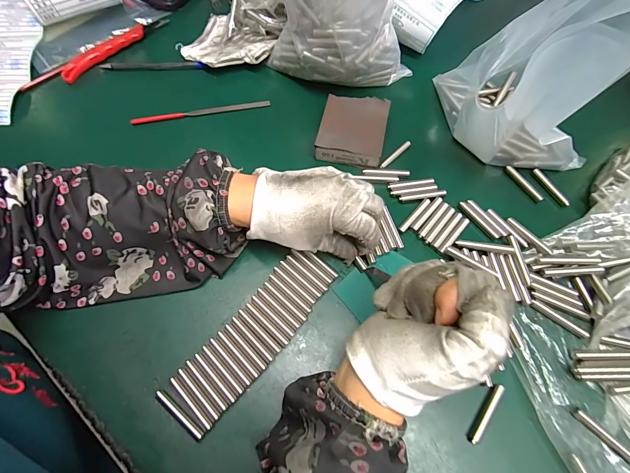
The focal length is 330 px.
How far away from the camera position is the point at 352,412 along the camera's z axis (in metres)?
0.185

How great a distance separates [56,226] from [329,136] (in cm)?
25.0

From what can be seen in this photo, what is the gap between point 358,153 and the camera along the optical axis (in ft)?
1.126

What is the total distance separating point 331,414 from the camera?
0.593ft

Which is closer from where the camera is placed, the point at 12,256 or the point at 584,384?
the point at 12,256

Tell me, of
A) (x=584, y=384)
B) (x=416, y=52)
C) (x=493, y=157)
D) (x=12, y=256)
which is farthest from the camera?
(x=416, y=52)

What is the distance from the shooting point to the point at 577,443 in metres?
0.243

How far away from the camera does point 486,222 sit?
1.076 ft

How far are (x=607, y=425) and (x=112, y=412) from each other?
37.6 cm

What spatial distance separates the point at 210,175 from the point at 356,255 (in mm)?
141

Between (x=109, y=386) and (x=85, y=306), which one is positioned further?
(x=85, y=306)

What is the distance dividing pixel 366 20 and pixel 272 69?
5.37 inches

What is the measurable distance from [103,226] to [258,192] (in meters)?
0.122

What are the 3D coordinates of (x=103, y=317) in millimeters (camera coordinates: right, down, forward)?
(-182, 69, 287)

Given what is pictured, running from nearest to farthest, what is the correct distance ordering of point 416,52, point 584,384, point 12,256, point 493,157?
point 12,256 < point 584,384 < point 493,157 < point 416,52

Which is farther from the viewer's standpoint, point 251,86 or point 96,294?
point 251,86

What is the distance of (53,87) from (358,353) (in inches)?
19.04

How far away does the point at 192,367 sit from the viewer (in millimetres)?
264

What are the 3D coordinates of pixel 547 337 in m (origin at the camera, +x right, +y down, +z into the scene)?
(0.197, 0.085, 0.284)

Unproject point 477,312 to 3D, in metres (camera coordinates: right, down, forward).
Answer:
(0.078, 0.037, 0.161)

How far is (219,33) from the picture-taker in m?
0.454

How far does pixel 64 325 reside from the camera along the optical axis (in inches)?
11.09

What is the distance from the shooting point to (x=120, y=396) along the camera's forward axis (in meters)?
0.258
